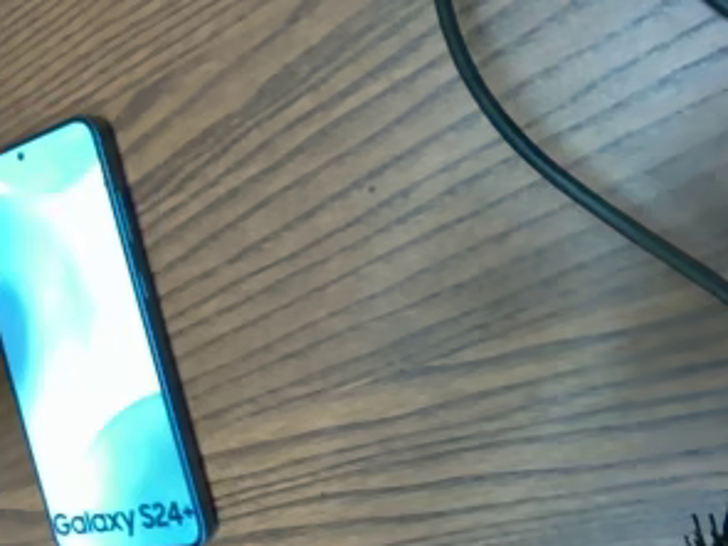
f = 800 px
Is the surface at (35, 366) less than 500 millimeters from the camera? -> yes
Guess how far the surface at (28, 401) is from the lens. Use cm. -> Maybe 30.3 centimeters.
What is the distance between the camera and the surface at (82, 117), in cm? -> Roughly 28.6 centimeters from the viewpoint.
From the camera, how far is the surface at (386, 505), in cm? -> That's 25.9 centimeters.
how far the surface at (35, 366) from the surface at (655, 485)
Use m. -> Best guess: 0.221 meters.
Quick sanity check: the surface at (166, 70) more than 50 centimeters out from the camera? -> no
